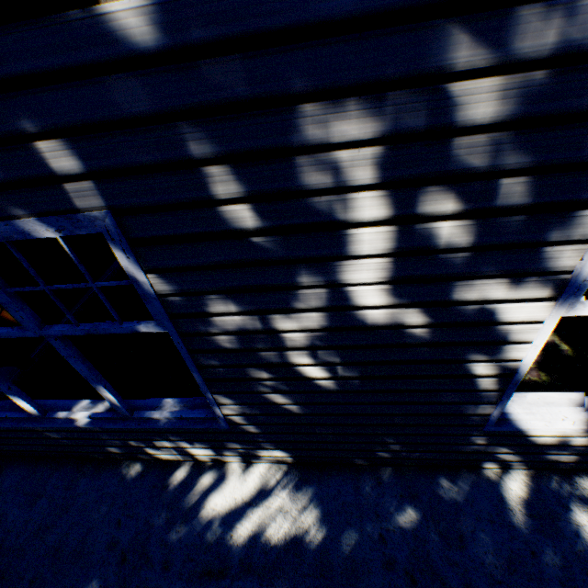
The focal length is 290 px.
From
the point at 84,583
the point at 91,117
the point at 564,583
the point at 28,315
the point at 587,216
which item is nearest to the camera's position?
the point at 91,117

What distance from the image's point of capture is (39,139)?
1169 millimetres

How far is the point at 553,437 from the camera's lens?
238cm

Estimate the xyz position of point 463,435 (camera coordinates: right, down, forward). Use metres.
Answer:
(1.41, 1.17, 2.45)

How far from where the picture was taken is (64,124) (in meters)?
1.13

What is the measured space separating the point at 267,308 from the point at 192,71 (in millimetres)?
1094

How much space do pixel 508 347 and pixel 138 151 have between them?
2.17 metres

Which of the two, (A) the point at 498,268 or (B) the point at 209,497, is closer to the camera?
(A) the point at 498,268

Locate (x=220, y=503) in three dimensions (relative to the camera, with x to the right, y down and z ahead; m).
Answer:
(-0.73, 2.07, 2.89)

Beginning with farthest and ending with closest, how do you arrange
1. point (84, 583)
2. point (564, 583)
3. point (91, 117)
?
point (84, 583), point (564, 583), point (91, 117)

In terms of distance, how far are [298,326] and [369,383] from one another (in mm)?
743

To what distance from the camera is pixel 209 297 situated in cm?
165

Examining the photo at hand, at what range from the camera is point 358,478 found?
9.55 feet

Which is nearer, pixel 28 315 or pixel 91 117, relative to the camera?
pixel 91 117

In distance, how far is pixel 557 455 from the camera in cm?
256

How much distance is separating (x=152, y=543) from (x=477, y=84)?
396cm

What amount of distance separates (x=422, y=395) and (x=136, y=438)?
274 cm

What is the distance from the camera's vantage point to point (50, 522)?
2961 millimetres

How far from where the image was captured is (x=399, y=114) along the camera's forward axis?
103 cm

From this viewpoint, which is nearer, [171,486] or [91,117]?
[91,117]

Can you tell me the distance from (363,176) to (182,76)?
0.73 m

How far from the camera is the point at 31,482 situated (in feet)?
10.8

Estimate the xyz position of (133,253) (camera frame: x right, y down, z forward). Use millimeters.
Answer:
(-808, -206, 1482)
